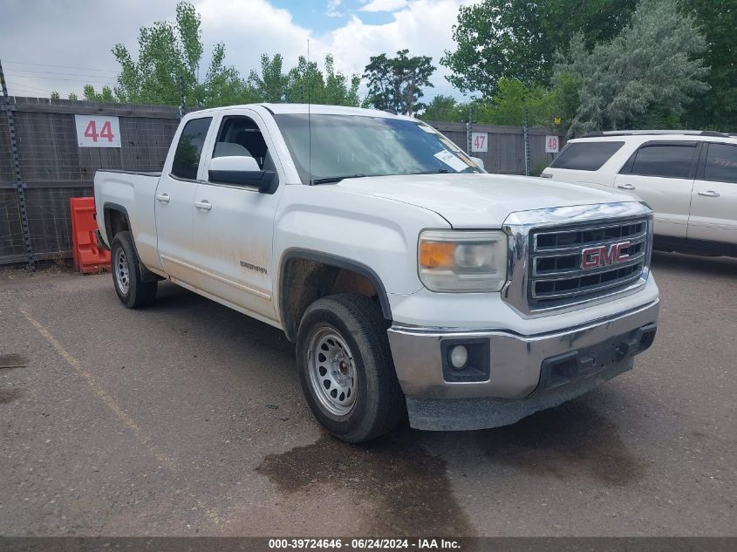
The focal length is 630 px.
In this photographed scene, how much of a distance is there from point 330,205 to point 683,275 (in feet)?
22.7

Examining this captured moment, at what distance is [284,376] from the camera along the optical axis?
4984 mm

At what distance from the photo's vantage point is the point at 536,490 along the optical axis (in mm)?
3312

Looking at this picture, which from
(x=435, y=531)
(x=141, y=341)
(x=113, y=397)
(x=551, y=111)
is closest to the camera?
(x=435, y=531)

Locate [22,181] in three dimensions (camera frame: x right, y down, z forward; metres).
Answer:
(-4.90, -1.33, 8.91)

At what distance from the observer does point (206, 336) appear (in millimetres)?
6027

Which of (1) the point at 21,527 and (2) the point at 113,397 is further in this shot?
(2) the point at 113,397

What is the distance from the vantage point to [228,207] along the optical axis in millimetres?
4688

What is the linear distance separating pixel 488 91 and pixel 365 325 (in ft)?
122

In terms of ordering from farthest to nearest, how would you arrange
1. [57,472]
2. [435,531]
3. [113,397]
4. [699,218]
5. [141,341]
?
[699,218] > [141,341] > [113,397] > [57,472] > [435,531]

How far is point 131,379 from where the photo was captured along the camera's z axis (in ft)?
16.1

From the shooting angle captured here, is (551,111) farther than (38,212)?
Yes

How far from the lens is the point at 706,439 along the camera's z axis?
3.84 meters

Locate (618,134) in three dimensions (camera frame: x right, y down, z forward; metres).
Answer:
(3.89, -2.20, 9.80)

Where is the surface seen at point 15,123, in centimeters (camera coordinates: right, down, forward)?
(-496, -214, 884)

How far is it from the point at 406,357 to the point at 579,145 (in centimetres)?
802

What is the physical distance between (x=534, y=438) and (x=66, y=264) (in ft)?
26.1

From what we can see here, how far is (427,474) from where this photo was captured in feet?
11.5

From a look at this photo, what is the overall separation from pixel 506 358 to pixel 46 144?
8.40 meters

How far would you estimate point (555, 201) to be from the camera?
3527mm

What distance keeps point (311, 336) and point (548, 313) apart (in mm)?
1428

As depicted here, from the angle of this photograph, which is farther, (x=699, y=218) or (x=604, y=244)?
(x=699, y=218)

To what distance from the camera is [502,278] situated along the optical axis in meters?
3.18
